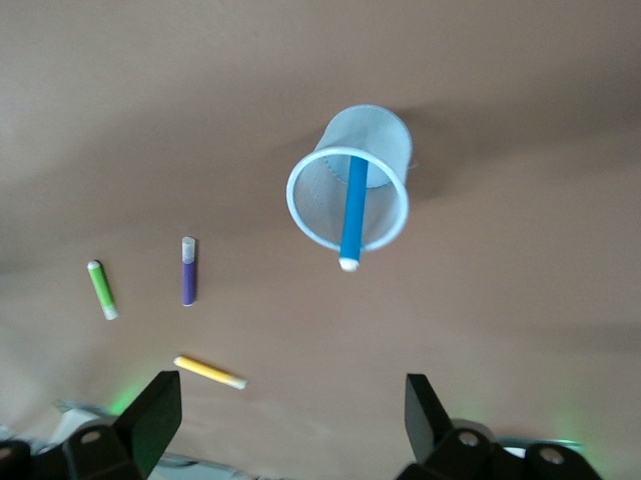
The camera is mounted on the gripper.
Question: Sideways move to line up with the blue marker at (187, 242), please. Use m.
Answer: Roughly 0.158 m to the left for the blue marker at (187, 242).

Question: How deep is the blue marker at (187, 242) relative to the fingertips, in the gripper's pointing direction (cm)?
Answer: Close to 33.5 cm.

